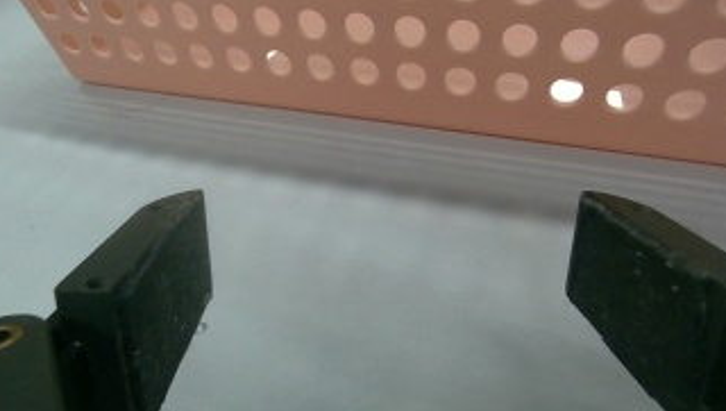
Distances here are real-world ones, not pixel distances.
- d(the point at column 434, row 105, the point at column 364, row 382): 8.7 cm.
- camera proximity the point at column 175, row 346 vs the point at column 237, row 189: The point at column 175, row 346.
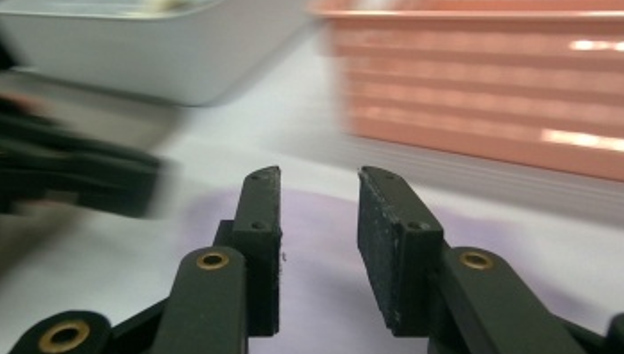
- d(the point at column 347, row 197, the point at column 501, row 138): 8.5 cm.
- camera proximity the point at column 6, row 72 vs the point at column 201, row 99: The point at column 201, row 99.
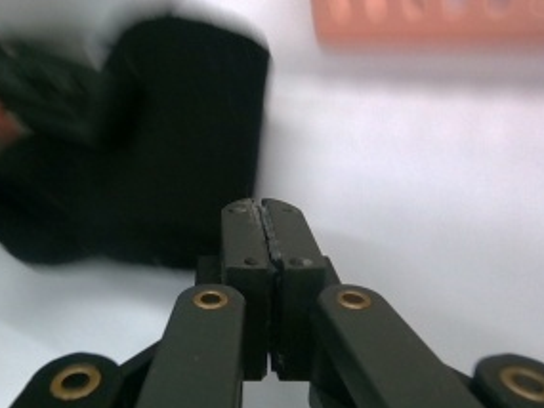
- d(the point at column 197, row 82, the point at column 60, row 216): 6.1 cm.
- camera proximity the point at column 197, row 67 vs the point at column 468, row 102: The point at column 197, row 67.
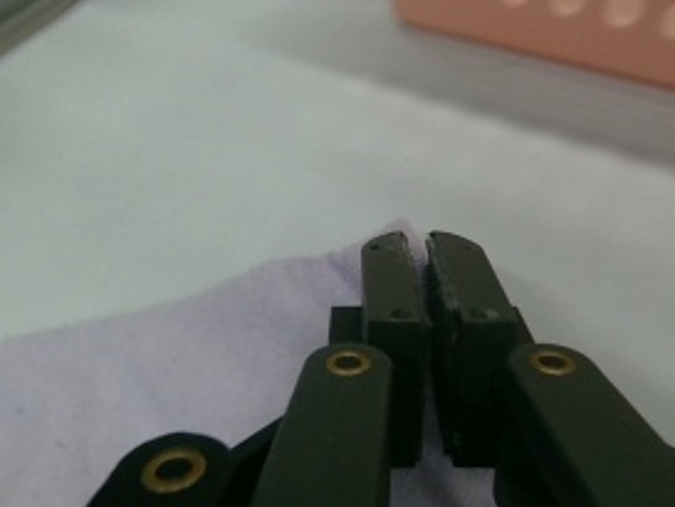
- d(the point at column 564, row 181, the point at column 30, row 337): 13.6 cm.
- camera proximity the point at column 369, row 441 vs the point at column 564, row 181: The point at column 369, row 441.
